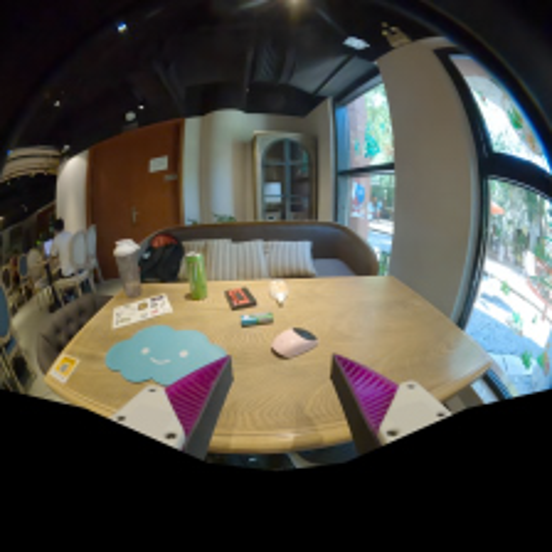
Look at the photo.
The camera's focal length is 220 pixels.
The spot at pixel [227, 333] — depth? Roughly is fine. Tell me briefly.
Answer:
It's roughly 0.5m from the lens.
I need to know: is the spot at pixel [181, 316] nearer the camera than the spot at pixel [259, 124] is? Yes or no?
Answer:
Yes.
How far from the camera would you say the spot at pixel [348, 161] is? Roughly is fine. Tell me briefly.
Answer:
It's about 2.2m away.
Out of the spot at pixel [168, 109] and the spot at pixel [117, 225], which is closer in? Tell me briefly.
Answer:
The spot at pixel [168, 109] is nearer the lens.
Could you work out the distance between the spot at pixel [259, 124] and the spot at pixel [161, 205]? Roughly is fine. Tell me briefly.
Answer:
Close to 2.0m.
How far does the spot at pixel [161, 205] lie from the point of view of this shot? Roughly is fine. Tell me briefly.
Answer:
Maybe 2.8m.
In the actual world, the spot at pixel [348, 161] is how far from the spot at pixel [117, 225]? Roughly is fine. Tell me briefly.
Answer:
Around 3.5m.
I'd like to know the distance between the spot at pixel [168, 109] and the spot at pixel [181, 316]. Roughly is fine. Tell me briefly.
Answer:
3.2m
